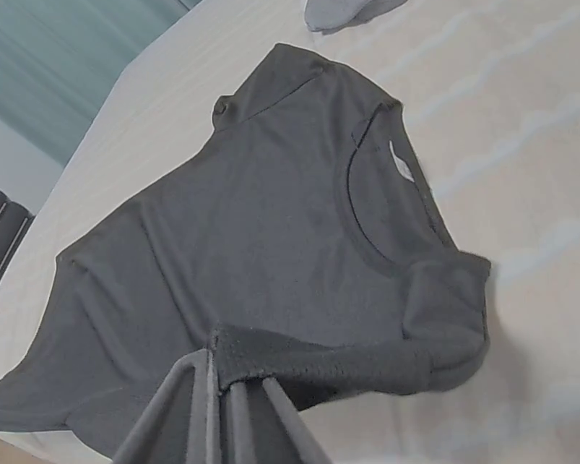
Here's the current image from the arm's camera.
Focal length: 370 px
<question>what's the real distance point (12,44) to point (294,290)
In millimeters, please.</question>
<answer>Straight line: 2375 millimeters.</answer>
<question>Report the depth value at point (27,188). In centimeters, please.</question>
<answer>The depth is 222.1 centimeters.</answer>
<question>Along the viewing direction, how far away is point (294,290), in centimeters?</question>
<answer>The camera is 29.1 centimeters from point (294,290).</answer>
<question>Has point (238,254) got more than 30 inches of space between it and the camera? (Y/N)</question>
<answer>N</answer>
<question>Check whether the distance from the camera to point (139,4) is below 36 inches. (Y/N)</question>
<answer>N</answer>
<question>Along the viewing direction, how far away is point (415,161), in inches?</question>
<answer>I'd say 11.2 inches.</answer>
